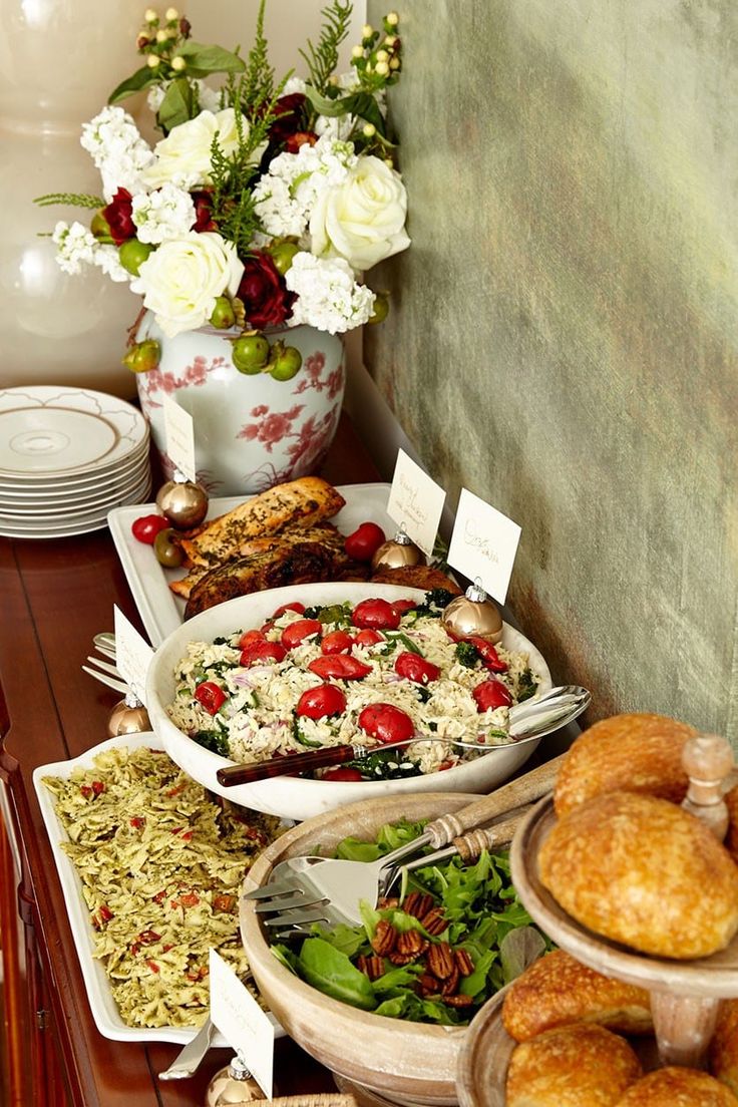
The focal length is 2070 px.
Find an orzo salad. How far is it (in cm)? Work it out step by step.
Pixel: (350, 689)
Edge pixels: (177, 689), (538, 682)
Span in pixels = √((538 − 177)² + (689 − 682)²) = 361 px
True span ≈ 31.7 cm
Distance from the camera = focal length × true span ÷ span in pixels = 2070 × 31.7 ÷ 361 = 181.8 cm
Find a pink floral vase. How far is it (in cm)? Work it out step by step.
Pixel: (245, 405)
Edge pixels: (138, 385), (338, 423)
Span in pixels = √((338 − 138)² + (423 − 385)²) = 204 px
True span ≈ 22.4 cm
Distance from the camera = focal length × true span ÷ span in pixels = 2070 × 22.4 ÷ 204 = 227.3 cm
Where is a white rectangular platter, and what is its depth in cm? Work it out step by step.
Pixel: (82, 915)
Edge pixels: (64, 763), (132, 1040)
Span in pixels = √((132 − 64)² + (1040 − 763)²) = 285 px
True span ≈ 23.1 cm
Distance from the camera = focal length × true span ÷ span in pixels = 2070 × 23.1 ÷ 285 = 167.8 cm
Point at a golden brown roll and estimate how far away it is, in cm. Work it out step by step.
Pixel: (573, 1000)
Edge pixels: (505, 996), (650, 1004)
Span in pixels = √((650 − 505)² + (1004 − 996)²) = 145 px
True span ≈ 9.1 cm
Distance from the camera = focal length × true span ÷ span in pixels = 2070 × 9.1 ÷ 145 = 129.9 cm
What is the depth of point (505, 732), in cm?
176.5
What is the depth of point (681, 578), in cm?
160.2
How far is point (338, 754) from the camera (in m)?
1.704
